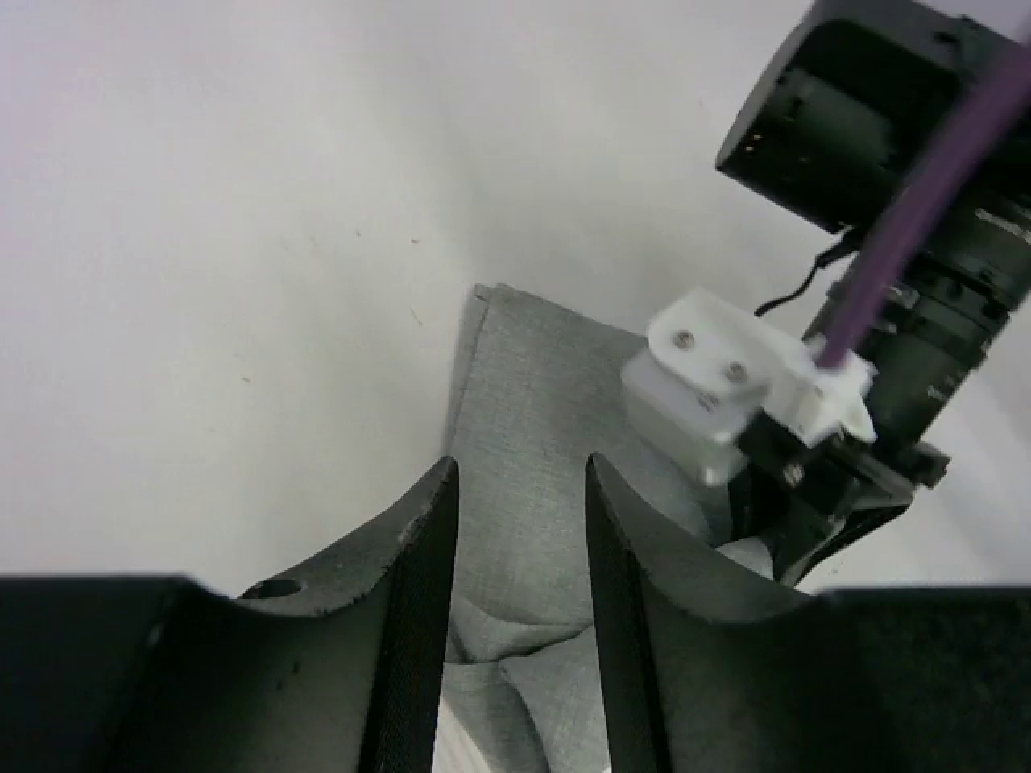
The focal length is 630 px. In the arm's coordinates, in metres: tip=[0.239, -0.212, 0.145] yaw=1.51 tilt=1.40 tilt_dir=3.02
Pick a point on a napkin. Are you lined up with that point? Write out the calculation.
Napkin: pixel (532, 419)
Where the gripper would land, going straight down: (411, 582)
Error right in the picture: about 0.052 m
Error up in the picture: about 0.082 m
Picture right, in the arm's axes = (cos(yaw), sin(yaw)) = (cos(1.51), sin(1.51)) = (0.061, 0.998)
Picture up, in the arm's axes = (-sin(yaw), cos(yaw)) = (-0.998, 0.061)
Move = error right * picture right + error up * picture up = 0.052 * (0.061, 0.998) + 0.082 * (-0.998, 0.061) = (-0.079, 0.057) m
Target = tip + move = (0.239, -0.212) + (-0.079, 0.057) = (0.160, -0.155) m
Length of the move = sqrt((-0.079)^2 + 0.057^2) = 0.097 m
Lined up (within 0.02 m)? 0.097 >= 0.02, so no
